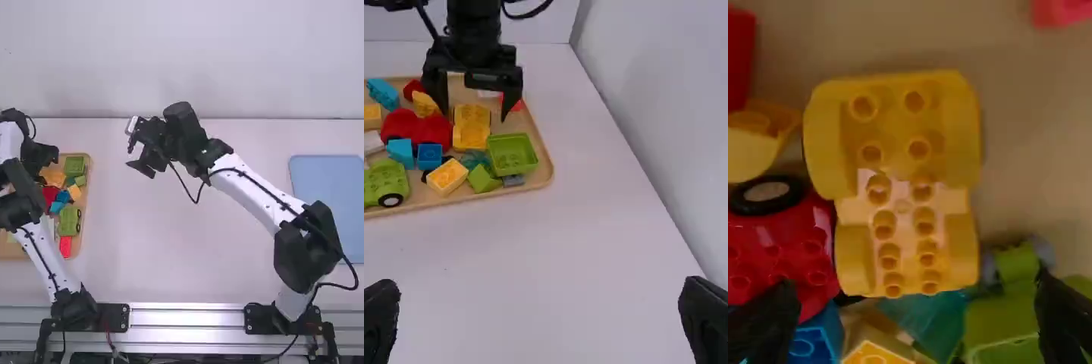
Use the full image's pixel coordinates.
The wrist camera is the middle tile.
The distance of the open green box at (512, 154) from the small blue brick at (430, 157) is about 116 mm.
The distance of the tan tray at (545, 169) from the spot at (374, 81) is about 306 mm.
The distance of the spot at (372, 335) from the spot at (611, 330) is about 332 mm.
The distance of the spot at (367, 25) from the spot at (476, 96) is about 257 mm.
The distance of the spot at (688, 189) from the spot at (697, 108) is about 125 mm.
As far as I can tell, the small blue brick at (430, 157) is 414 mm from the camera.
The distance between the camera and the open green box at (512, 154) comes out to 442 mm.
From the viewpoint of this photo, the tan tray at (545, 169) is 476 mm away.
